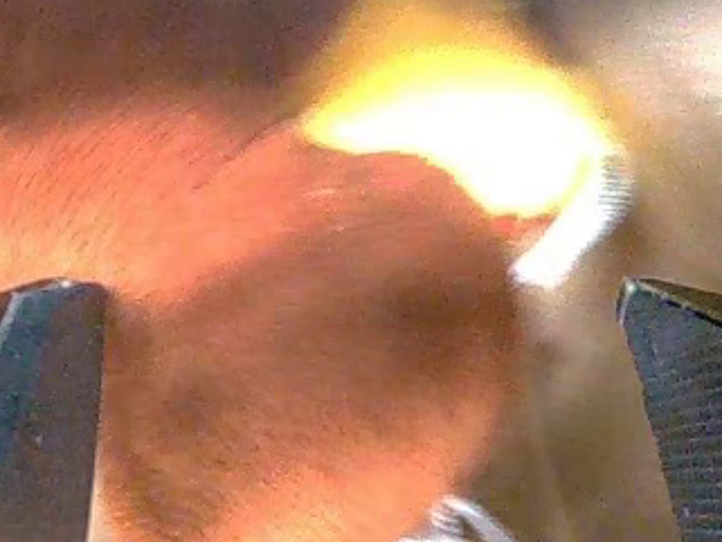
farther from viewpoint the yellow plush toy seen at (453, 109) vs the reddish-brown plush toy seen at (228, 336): the yellow plush toy
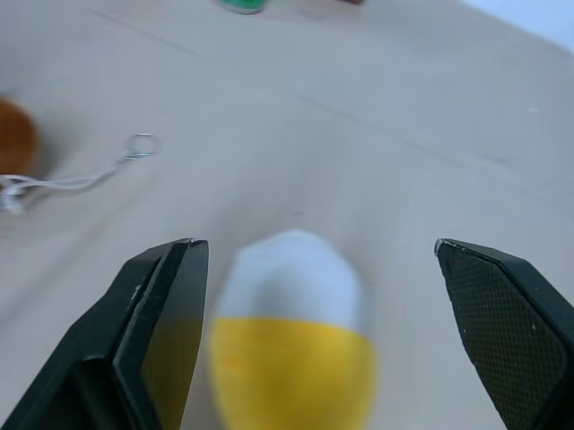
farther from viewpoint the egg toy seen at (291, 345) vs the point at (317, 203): the point at (317, 203)
